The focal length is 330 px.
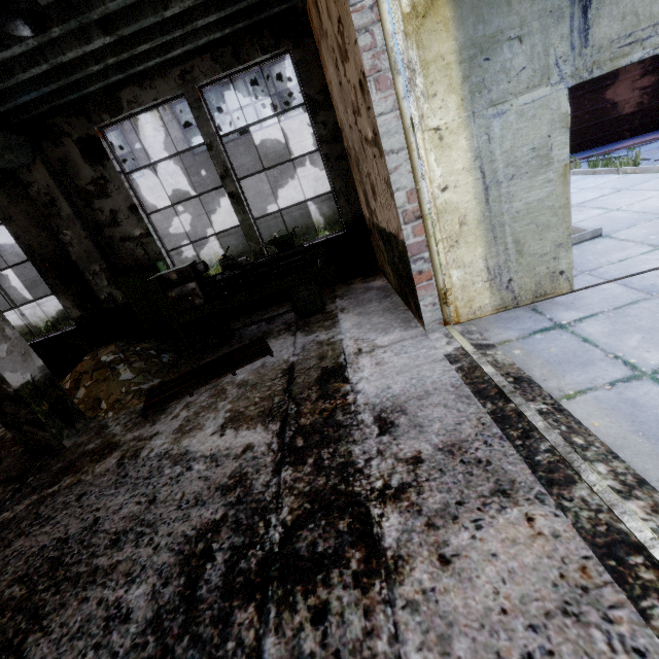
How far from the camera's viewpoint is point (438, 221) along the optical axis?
356 centimetres

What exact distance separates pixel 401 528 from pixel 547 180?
352cm

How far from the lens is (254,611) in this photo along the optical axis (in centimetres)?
197

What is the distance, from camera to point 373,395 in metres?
3.40

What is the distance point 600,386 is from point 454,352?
4.14 ft

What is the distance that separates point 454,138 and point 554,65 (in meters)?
0.97

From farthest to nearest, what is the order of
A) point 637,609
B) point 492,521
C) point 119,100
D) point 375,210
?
point 119,100
point 375,210
point 492,521
point 637,609

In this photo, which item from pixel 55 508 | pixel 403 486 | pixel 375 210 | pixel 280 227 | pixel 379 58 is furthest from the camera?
pixel 280 227

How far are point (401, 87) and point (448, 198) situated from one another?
113 centimetres

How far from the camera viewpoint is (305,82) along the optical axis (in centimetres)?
571

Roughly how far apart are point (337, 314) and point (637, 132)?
1261 cm

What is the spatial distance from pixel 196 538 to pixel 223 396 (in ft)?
6.65

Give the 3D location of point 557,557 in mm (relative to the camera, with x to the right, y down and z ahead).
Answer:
(1192, 1192, 1722)

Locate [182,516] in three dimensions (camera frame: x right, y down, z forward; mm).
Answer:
(-1252, 1594, 2811)

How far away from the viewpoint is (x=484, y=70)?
9.80 feet

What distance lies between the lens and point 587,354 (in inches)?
121

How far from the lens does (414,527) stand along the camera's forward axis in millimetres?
2096

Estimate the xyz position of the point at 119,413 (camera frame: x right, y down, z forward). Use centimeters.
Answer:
(-319, 128, 502)

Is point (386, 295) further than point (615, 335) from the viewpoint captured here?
Yes

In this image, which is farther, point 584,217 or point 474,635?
point 584,217

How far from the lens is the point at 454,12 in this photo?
2.82 meters

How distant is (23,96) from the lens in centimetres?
477

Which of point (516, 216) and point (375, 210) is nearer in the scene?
point (516, 216)
